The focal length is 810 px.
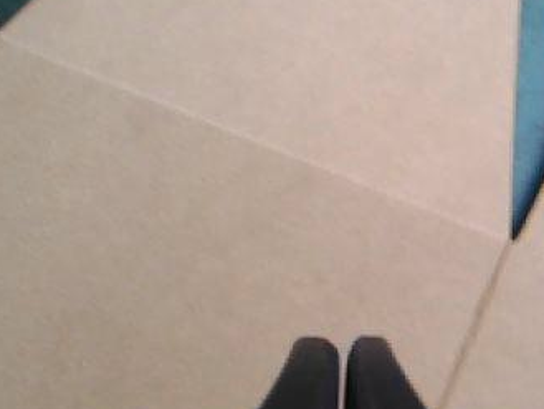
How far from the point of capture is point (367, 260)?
0.915ft

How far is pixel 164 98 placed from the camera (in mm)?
281

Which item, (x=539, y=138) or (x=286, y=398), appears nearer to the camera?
(x=286, y=398)

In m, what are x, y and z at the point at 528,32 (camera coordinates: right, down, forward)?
(0.091, -0.061, 0.284)

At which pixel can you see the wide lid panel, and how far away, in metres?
[169, 255], 0.278 metres

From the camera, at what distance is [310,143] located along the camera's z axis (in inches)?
11.06

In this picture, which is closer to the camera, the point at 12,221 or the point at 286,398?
the point at 286,398

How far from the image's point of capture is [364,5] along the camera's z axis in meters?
0.284

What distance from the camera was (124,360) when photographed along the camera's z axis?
27.6 cm

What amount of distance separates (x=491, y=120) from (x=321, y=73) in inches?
2.45

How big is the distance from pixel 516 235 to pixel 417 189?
39mm

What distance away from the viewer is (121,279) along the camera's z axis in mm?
277

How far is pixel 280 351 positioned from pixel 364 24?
0.383ft

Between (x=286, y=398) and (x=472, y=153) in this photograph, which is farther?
(x=472, y=153)

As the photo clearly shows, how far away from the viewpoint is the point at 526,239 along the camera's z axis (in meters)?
0.280

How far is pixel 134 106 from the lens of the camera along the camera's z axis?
11.03 inches

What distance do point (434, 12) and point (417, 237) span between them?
0.080 m

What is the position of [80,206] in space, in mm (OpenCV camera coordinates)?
(-64, 0, 278)
